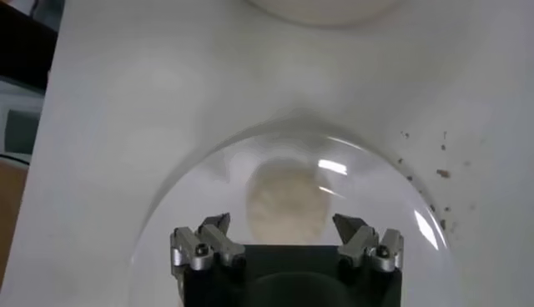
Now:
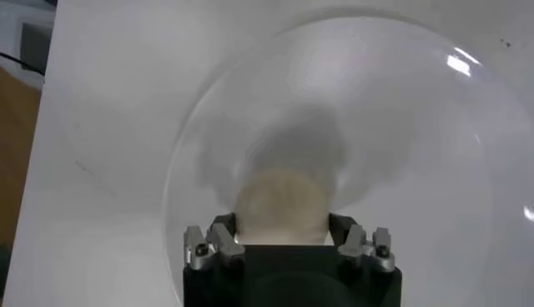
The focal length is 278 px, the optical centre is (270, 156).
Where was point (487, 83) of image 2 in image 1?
[389, 173]
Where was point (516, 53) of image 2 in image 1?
[414, 142]
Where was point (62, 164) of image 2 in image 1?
[36, 272]
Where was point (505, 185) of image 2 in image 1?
[419, 254]
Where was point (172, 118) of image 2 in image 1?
[134, 221]
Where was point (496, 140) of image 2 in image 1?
[405, 217]
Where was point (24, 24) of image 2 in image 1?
[10, 111]
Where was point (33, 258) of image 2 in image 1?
out of view
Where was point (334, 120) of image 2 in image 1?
[270, 212]
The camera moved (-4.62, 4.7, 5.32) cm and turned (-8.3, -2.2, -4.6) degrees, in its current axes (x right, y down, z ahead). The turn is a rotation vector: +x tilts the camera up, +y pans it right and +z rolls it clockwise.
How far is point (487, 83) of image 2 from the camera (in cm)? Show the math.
Match in image 1: (389, 173)
Lens distortion: small
With the camera's turn undone = (389, 173) rotated by (8.3, 2.2, 4.6) degrees = (402, 143)
Parallax in x = 402 - 487 = -85 px
Pixels from centre = 402 - 270 = 132 px
Depth = (focal length × move right - pixels from centre × move ahead) / parallax = (278 × (-4.62) - 132 × 5.32) / (-85) = (-1284.36 - 702.24) / (-85) = -1986.6 / (-85) = 23.4 cm
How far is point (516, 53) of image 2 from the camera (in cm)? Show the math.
Match in image 1: (414, 142)
Lens distortion: small
With the camera's turn undone = (414, 142) rotated by (8.3, 2.2, 4.6) degrees = (432, 113)
Parallax in x = 432 - 516 = -84 px
Pixels from centre = 432 - 270 = 162 px
Depth = (focal length × move right - pixels from centre × move ahead) / parallax = (278 × (-4.62) - 162 × 5.32) / (-84) = (-1284.36 - 861.84) / (-84) = -2146.2 / (-84) = 25.5 cm
